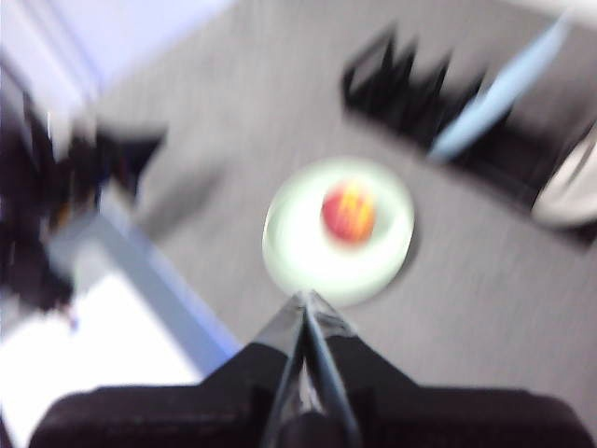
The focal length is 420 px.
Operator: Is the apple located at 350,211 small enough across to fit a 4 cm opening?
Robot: no
